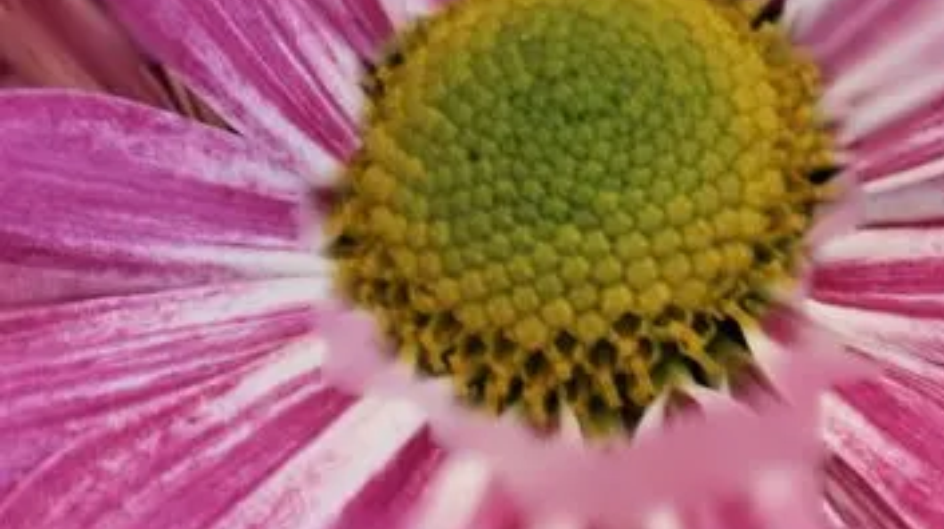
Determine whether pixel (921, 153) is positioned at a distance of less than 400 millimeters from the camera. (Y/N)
Y
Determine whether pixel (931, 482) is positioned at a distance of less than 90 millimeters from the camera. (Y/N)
N
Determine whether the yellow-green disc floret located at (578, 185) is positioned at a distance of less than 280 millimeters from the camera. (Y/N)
Y
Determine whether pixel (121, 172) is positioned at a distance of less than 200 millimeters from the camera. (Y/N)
Y
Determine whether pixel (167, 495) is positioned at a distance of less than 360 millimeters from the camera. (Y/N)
Y
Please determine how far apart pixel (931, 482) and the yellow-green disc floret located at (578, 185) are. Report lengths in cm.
1.9 centimeters
